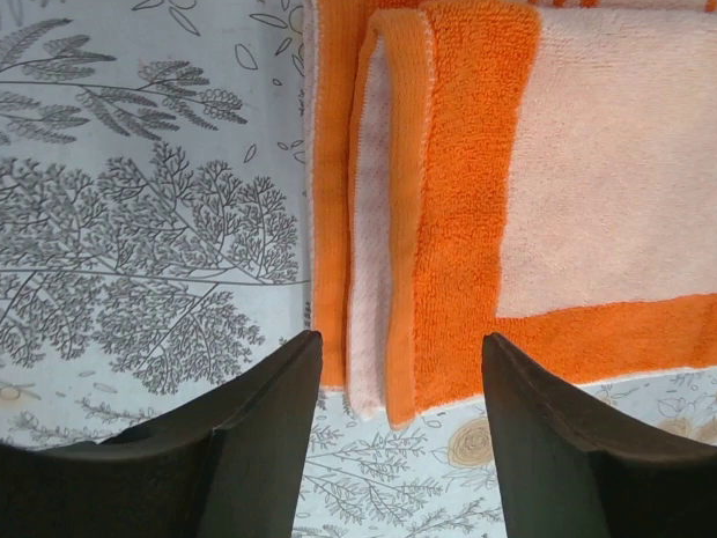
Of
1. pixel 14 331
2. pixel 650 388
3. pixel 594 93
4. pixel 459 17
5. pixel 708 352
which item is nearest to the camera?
pixel 459 17

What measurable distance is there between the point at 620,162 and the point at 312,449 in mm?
197

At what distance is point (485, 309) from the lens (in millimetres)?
205

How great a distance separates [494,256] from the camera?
7.65 inches

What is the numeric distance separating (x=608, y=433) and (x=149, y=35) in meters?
0.17

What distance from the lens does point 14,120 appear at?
16.6cm

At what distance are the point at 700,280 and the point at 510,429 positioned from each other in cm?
18.5

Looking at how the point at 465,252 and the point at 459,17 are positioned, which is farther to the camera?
the point at 465,252

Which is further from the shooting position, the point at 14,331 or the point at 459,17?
the point at 14,331

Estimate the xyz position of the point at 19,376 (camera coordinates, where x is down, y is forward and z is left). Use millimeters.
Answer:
(42, 207, 132)

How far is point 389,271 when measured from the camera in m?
0.19

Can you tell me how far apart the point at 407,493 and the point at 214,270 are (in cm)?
17.9

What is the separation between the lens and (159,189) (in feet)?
0.60

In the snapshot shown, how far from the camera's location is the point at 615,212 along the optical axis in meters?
0.20

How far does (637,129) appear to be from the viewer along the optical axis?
7.23 inches

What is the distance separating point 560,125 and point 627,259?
0.250 feet

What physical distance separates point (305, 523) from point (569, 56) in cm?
26.7

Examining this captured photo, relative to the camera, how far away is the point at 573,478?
6.5 centimetres

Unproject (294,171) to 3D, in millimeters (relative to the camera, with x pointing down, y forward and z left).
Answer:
(-36, 189, 23)

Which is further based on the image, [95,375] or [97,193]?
[95,375]

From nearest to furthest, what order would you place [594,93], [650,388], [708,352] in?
[594,93], [708,352], [650,388]

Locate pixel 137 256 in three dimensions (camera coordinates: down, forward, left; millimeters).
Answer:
(-5, 193, 81)

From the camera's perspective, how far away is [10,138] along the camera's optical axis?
16.8 centimetres
